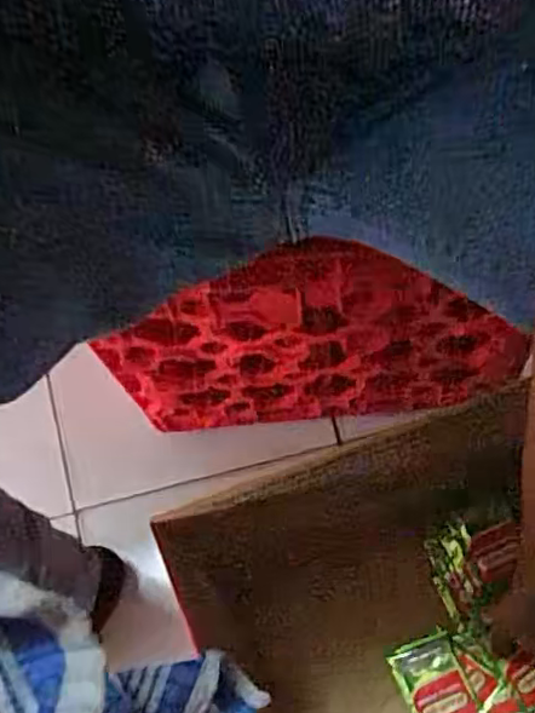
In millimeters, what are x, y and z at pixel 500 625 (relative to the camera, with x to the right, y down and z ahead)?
(233, 265, 635)

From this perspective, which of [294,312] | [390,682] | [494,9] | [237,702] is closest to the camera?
[494,9]

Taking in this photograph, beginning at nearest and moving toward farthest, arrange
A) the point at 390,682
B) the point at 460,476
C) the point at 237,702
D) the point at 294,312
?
the point at 237,702 → the point at 294,312 → the point at 390,682 → the point at 460,476

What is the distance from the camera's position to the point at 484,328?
63.1 centimetres

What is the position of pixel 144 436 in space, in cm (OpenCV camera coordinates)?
(-13.4, 9.4, 80.4)

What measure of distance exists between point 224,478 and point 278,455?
0.066 m

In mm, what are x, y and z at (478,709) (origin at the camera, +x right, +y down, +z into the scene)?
(206, 344, 606)

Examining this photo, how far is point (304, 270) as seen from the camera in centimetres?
53.9

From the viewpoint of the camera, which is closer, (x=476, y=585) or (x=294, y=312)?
(x=294, y=312)

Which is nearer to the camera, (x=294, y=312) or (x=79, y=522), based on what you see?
(x=294, y=312)

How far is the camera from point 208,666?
1.325 feet

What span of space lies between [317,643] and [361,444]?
224mm

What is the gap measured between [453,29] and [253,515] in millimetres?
516

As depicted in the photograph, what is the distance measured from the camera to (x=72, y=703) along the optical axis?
0.758ft

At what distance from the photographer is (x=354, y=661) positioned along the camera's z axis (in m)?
0.671

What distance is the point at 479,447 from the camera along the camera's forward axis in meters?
0.711

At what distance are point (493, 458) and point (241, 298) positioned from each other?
1.040ft

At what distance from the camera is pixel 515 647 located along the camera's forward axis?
619mm

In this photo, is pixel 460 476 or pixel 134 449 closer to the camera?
pixel 460 476

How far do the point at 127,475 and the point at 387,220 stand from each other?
475 millimetres

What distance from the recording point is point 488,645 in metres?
0.632

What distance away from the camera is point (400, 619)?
26.75 inches

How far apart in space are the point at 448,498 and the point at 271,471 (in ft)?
0.660
